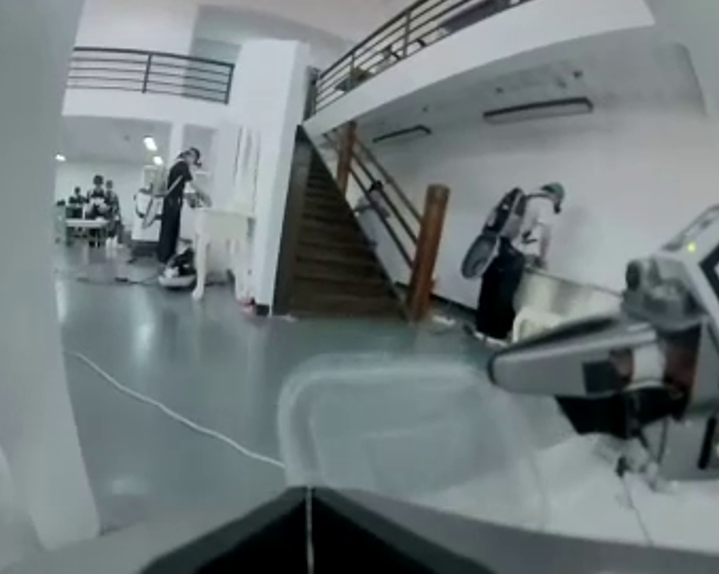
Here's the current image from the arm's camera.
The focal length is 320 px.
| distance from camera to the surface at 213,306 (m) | 2.3 |
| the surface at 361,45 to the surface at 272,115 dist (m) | 3.4 |
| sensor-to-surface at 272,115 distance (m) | 2.4 |
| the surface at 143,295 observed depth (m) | 2.2 |
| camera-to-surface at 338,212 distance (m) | 4.0 |
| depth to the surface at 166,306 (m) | 2.0 |
